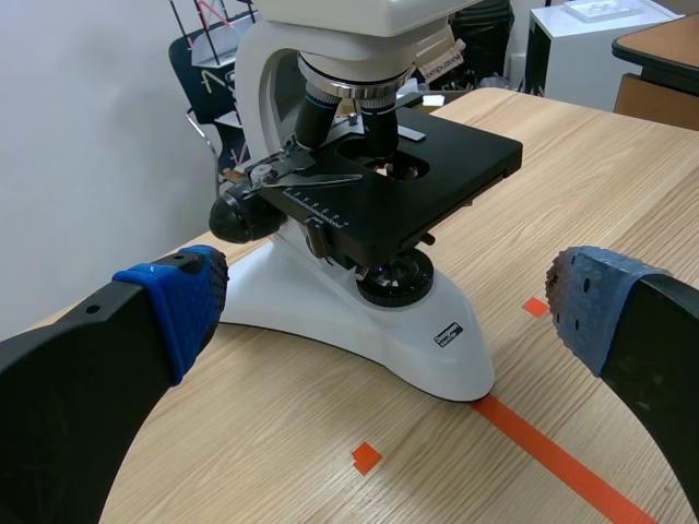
the point at column 295, row 466 camera distance (cm): 33.4
the point at column 536, row 31 camera distance (cm): 191.0
the point at column 459, row 215 camera distance (cm): 54.0
the point at column 612, row 35 camera distance (cm): 167.5
